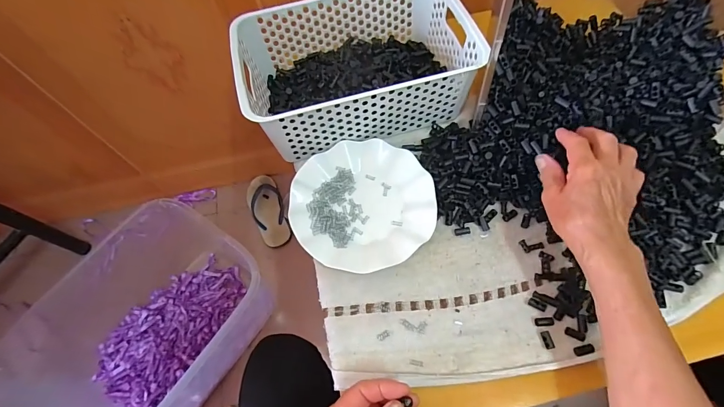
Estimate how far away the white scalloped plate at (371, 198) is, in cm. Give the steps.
Edges: (288, 206), (437, 206)
True size ≈ 19.5 cm
Apparent size = 437 - 288 = 149 px
Focal length ≈ 340 px
Distance = focal length * true size / apparent size = 340 * 19.5 / 149 = 44.5 cm
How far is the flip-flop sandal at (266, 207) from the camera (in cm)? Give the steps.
Edges: (256, 176), (281, 246)
True size ≈ 21.6 cm
Apparent size = sqrt((281 - 256)^2 + (246 - 176)^2) = 74 px
Distance = focal length * true size / apparent size = 340 * 21.6 / 74 = 99.2 cm
